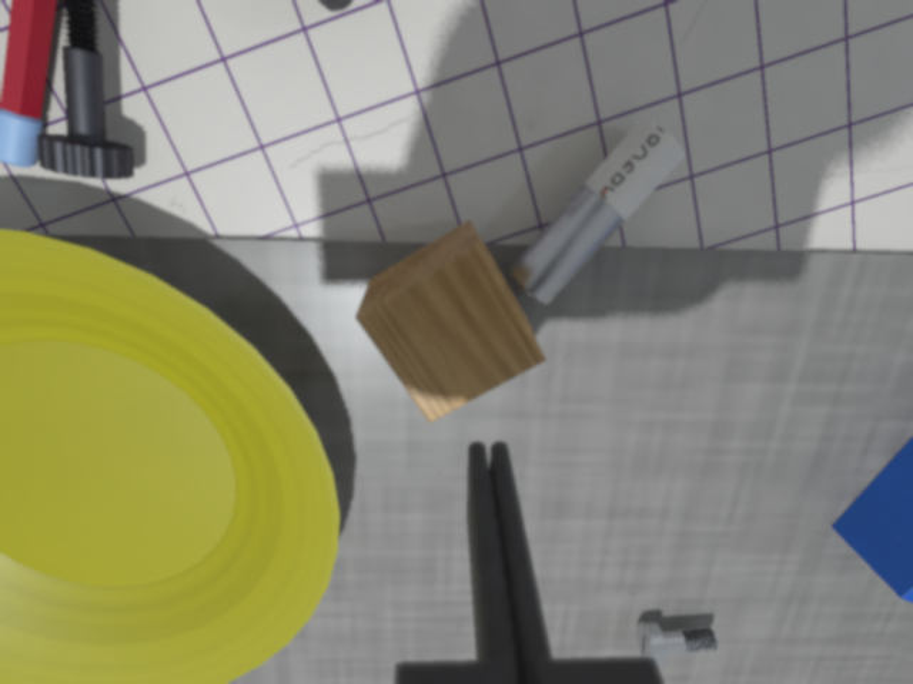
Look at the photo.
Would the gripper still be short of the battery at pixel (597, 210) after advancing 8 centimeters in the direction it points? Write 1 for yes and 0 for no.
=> 0
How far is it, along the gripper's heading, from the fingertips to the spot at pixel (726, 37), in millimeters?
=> about 56 millimeters
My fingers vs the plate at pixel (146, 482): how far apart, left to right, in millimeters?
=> 103 millimeters left
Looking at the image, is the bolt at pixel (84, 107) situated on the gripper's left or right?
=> left
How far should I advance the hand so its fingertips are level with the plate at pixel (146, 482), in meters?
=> about 0.048 meters
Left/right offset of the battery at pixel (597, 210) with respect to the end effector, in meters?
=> 0.030 meters right
